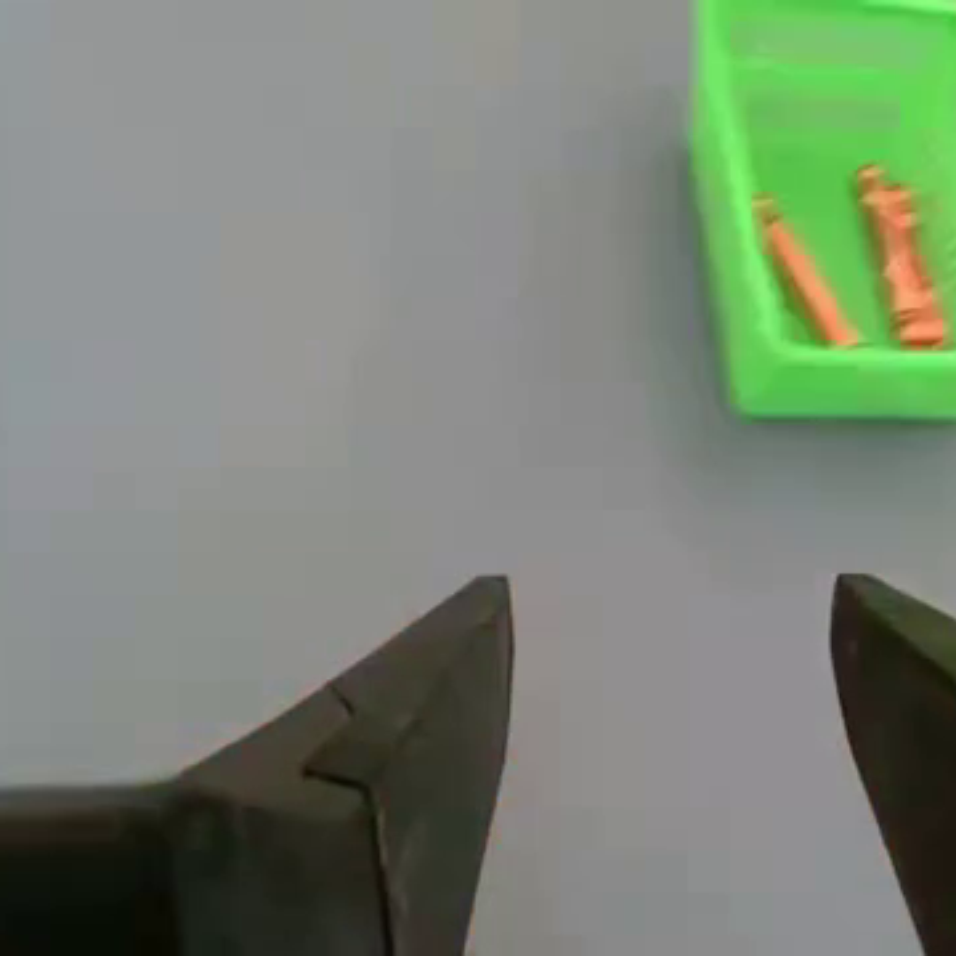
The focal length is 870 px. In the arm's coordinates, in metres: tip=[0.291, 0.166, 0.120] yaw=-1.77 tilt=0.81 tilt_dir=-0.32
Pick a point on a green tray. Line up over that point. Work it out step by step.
Green tray: pixel (843, 83)
Spot straight below the gripper: (575, 758)
Gap right in the picture ≈ 0.093 m
Gap up in the picture ≈ 0.239 m
Picture right, in the arm's axes = (cos(yaw), sin(yaw)) = (cos(-1.77), sin(-1.77)) = (-0.198, -0.980)
Picture up, in the arm's axes = (-sin(yaw), cos(yaw)) = (0.980, -0.198)
Move = gap right × picture right + gap up × picture up = 0.093 × (-0.198, -0.980) + 0.239 × (0.980, -0.198) = (0.216, -0.138) m
Goal = tip + move = (0.291, 0.166) + (0.216, -0.138) = (0.507, 0.028) m
Length of the move = √(0.216² + (-0.138)²) = 0.256 m
Lined up before moving (within 0.02 m)? 0.256 ≥ 0.02, so no
